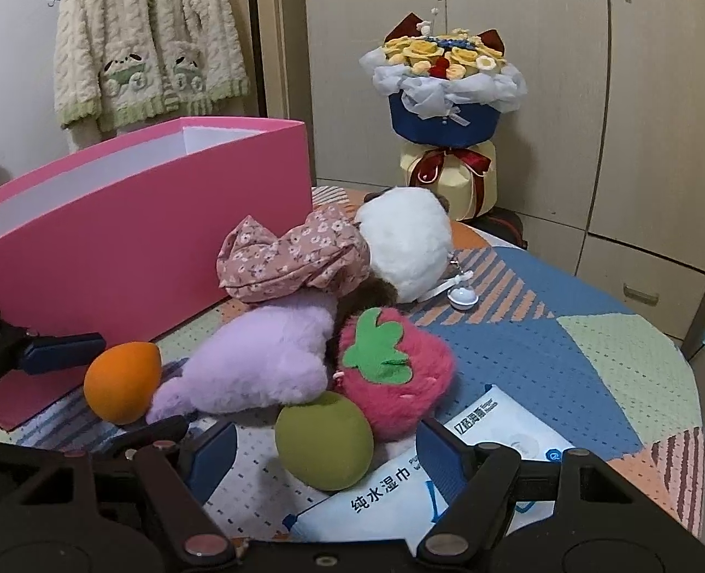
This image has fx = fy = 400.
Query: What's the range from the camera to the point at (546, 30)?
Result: ~0.638 m
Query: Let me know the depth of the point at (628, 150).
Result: ~0.670 m
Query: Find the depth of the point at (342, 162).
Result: ~1.018 m
